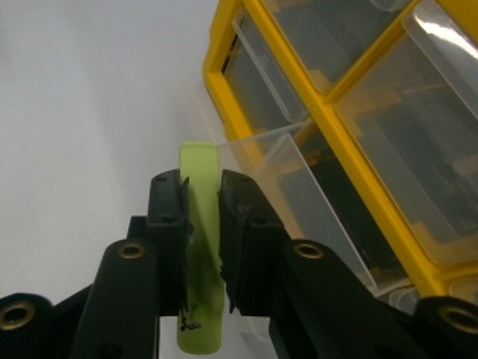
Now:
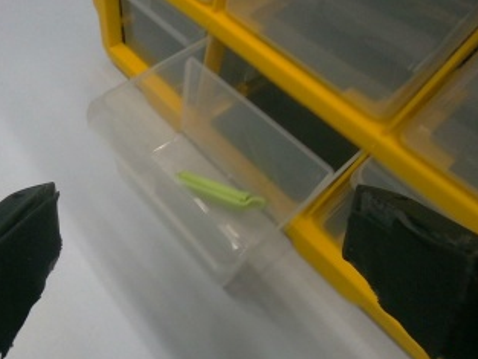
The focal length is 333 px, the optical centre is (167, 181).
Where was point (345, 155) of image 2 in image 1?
[392, 273]
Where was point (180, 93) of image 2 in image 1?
[264, 153]
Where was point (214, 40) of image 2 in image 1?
[312, 124]
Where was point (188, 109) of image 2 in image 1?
[263, 165]
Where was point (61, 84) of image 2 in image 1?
[151, 88]
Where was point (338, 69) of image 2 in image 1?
[417, 207]
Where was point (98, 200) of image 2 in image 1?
hidden
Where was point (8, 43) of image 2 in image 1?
[113, 29]
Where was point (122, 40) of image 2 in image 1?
[222, 70]
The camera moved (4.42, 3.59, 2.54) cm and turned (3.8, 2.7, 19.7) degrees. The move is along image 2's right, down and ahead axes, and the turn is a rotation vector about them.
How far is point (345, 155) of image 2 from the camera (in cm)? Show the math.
In image 1: (392, 273)
Lens distortion: small
Corrected for the turn = (392, 273) rotated by (-3.8, -2.7, -19.7) degrees = (394, 216)
Parallax in y = 216 - 155 = 61 px
Pixels from centre = 216 - 181 = 35 px
Depth = (focal length × move down - pixels from centre × move ahead) / parallax = (333 × 3.59 - 35 × 2.54) / 61 = (1195.47 - 88.9) / 61 = 1106.57 / 61 = 18.1 cm
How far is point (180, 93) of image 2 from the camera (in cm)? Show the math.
In image 1: (264, 153)
Lens distortion: small
Corrected for the turn = (264, 153) rotated by (-3.8, -2.7, -19.7) degrees = (236, 147)
Parallax in x = 236 - 180 = 56 px
Pixels from centre = 236 - 167 = 69 px
Depth = (focal length × move right - pixels from centre × move ahead) / parallax = (333 × 4.42 - 69 × 2.54) / 56 = (1471.86 - 175.26) / 56 = 1296.6 / 56 = 23.2 cm
